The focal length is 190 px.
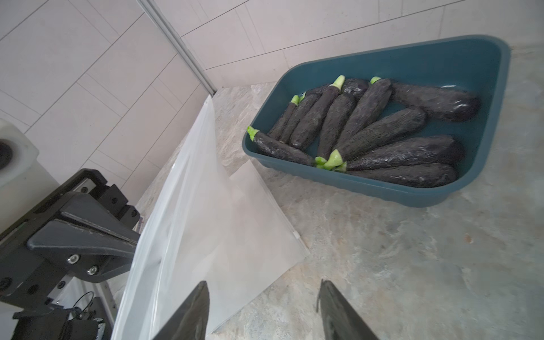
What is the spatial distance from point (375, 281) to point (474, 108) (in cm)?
25.4

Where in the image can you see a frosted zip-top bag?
(206, 220)

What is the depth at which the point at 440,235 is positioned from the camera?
0.236 meters

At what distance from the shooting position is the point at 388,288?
235mm

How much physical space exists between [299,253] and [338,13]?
1.477 feet

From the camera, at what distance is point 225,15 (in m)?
0.528

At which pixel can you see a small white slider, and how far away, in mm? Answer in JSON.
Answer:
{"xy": [296, 234], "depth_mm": 319}

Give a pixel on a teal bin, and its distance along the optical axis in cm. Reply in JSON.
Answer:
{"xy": [382, 61], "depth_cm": 34.0}

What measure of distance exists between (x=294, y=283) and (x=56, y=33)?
0.828 m

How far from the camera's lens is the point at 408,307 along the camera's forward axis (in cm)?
21.8

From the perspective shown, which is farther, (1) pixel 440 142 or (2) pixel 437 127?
(2) pixel 437 127

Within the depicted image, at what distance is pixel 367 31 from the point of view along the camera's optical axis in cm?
39.1

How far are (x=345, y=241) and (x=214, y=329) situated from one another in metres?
0.252

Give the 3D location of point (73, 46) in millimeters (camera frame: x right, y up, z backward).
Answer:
(-539, 355, -542)

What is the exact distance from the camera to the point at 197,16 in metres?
0.581

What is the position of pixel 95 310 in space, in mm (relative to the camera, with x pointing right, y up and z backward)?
(-413, -299, -468)

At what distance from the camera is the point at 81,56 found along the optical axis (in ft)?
1.823

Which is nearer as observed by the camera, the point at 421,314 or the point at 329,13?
the point at 421,314

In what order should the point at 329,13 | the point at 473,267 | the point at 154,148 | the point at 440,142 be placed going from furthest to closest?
the point at 154,148
the point at 329,13
the point at 440,142
the point at 473,267

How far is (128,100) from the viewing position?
654 millimetres
